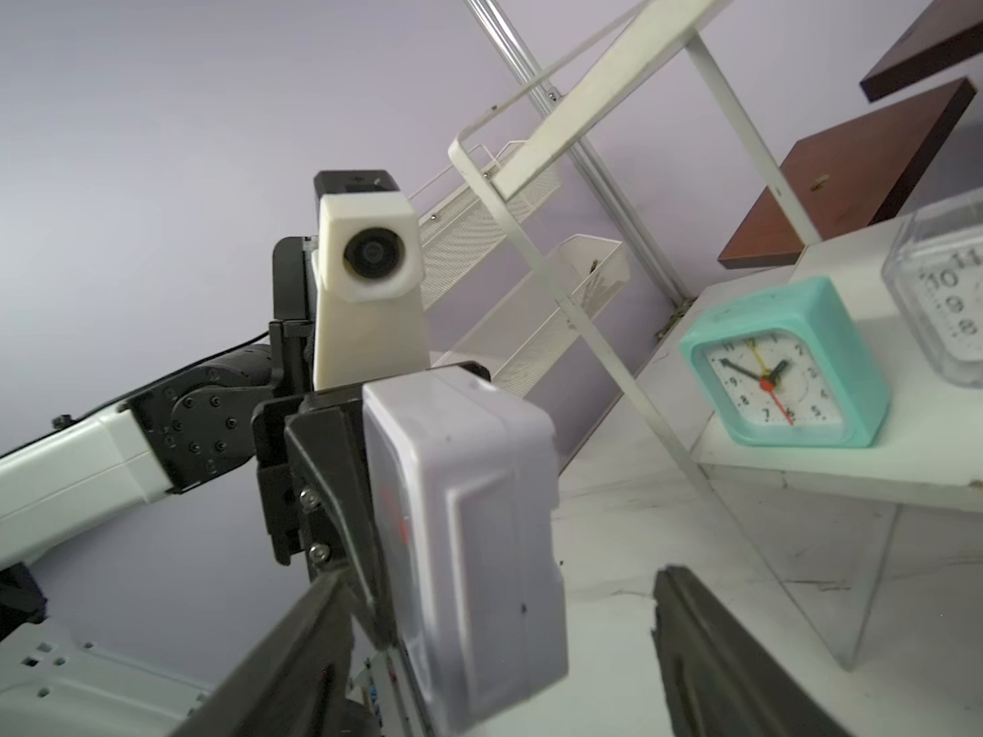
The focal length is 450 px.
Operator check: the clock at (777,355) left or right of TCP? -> right
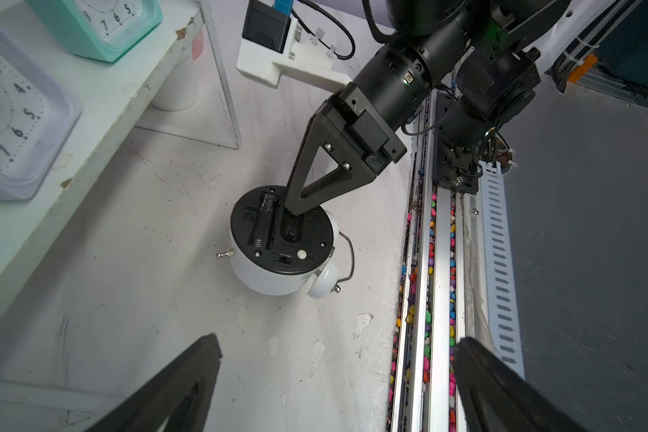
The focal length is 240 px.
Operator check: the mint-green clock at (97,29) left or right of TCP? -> left
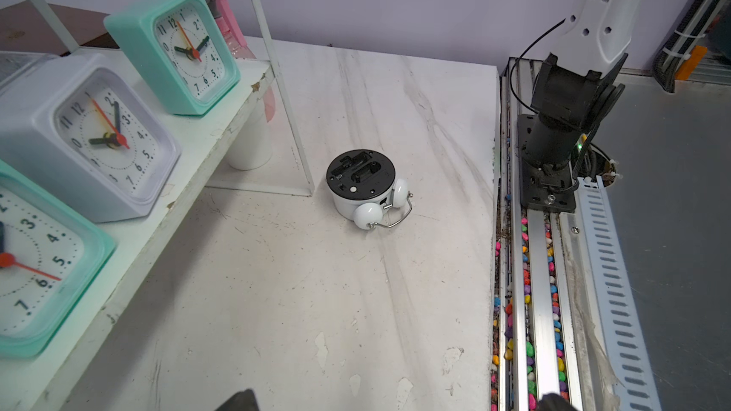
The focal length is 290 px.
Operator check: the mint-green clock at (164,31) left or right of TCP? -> left
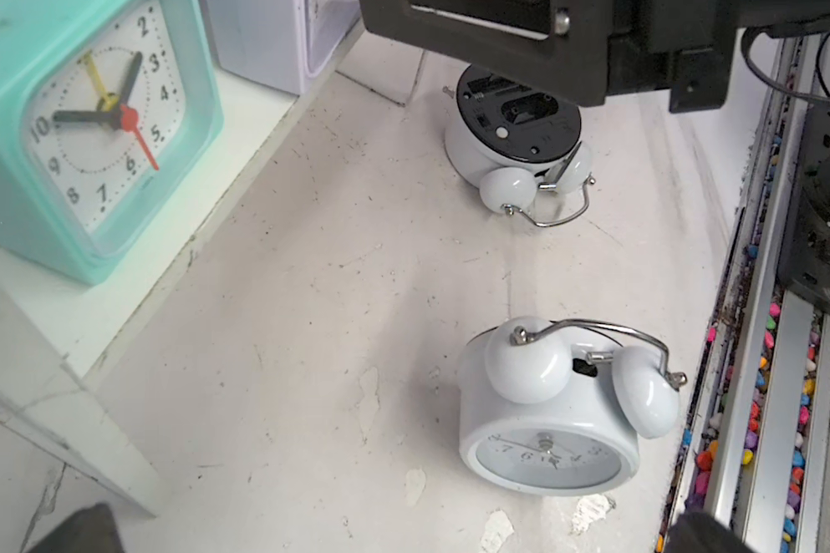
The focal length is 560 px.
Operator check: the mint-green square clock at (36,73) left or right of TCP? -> left
